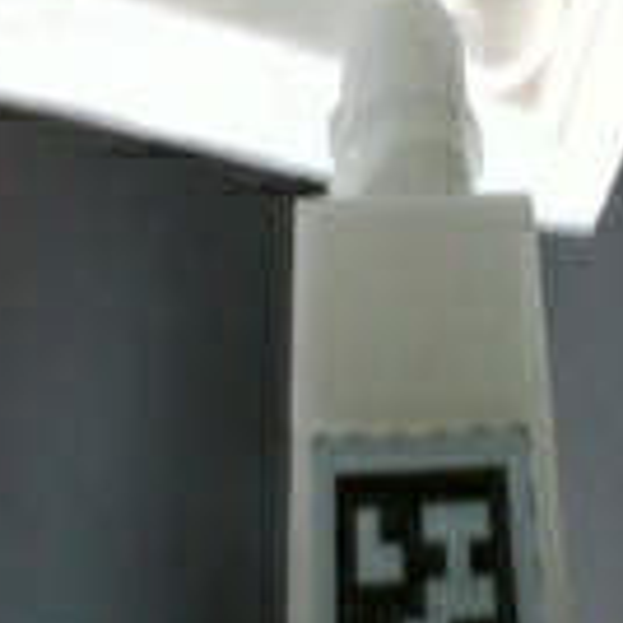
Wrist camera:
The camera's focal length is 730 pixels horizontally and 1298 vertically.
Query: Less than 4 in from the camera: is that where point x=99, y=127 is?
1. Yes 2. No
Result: 2
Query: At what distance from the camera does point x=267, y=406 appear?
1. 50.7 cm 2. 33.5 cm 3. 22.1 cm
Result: 2
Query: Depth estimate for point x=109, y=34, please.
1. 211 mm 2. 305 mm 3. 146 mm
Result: 1
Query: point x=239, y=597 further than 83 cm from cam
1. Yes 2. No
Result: 2
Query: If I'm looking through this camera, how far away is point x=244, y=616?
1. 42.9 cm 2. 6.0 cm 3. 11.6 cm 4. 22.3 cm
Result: 1
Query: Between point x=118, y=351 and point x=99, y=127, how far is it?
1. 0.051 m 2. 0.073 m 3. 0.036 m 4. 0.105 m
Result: 2
